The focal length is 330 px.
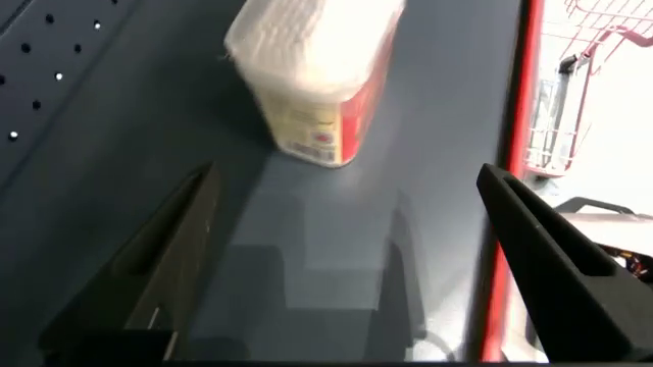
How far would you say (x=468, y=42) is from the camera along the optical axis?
0.223m

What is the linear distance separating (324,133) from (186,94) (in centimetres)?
13.2

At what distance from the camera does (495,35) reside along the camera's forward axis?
0.733 feet

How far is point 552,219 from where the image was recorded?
0.324 ft

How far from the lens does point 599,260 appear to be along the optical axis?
0.281 feet

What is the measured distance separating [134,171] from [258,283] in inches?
4.72

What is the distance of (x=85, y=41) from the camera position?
0.817ft

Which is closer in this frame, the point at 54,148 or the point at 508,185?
the point at 508,185

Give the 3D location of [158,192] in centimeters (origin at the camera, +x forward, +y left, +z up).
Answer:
(21.6, 10.8, -0.2)

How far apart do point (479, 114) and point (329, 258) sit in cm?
12.9

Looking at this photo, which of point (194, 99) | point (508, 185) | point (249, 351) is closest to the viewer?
point (508, 185)

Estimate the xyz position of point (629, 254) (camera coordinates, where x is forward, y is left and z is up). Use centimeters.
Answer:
(80.5, -72.8, -15.7)

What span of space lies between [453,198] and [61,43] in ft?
0.933

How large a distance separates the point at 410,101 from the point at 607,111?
1.296 meters

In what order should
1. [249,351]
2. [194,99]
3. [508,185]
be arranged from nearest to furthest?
[508,185]
[249,351]
[194,99]

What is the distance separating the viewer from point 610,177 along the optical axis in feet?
3.467

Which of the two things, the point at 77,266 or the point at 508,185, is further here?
the point at 77,266

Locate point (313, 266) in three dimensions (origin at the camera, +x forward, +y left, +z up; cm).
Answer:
(18.2, 0.6, -4.2)

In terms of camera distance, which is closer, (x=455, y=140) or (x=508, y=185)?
(x=508, y=185)

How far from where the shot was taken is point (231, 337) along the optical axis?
0.573ft

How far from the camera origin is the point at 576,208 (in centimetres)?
93.2

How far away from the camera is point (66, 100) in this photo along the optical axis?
0.244m

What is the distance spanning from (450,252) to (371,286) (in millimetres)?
49
